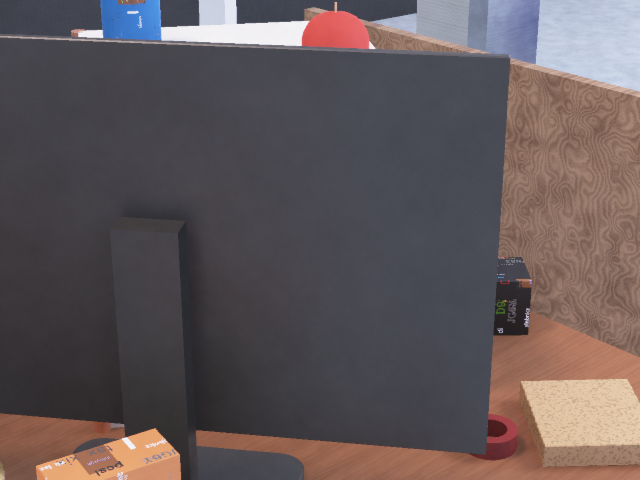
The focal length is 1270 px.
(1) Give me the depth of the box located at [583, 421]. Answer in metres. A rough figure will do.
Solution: About 1.21 meters
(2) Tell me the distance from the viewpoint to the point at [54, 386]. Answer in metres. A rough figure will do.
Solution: About 1.09 meters
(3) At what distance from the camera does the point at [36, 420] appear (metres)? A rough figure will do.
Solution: About 1.26 meters
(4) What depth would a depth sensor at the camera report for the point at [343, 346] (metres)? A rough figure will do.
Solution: About 1.03 meters
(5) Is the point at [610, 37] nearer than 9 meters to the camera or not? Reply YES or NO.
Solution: YES
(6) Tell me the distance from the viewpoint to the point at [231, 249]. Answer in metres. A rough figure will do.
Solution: About 1.01 meters
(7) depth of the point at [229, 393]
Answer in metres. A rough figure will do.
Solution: About 1.07 meters
